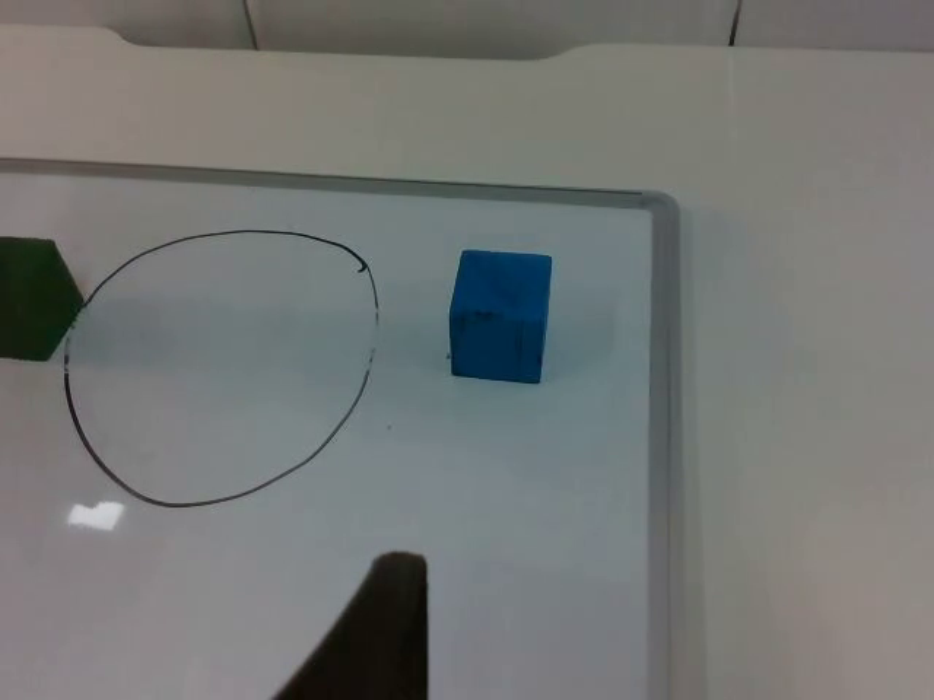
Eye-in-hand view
Assuming the lens faces south, is the green cube seen at x=32, y=298 west or east of the blue cube seen at x=504, y=314?
=> east
An arrow drawn on the photo from the blue cube seen at x=504, y=314 to the green cube seen at x=32, y=298 points which way horizontally, left or right?
=> left
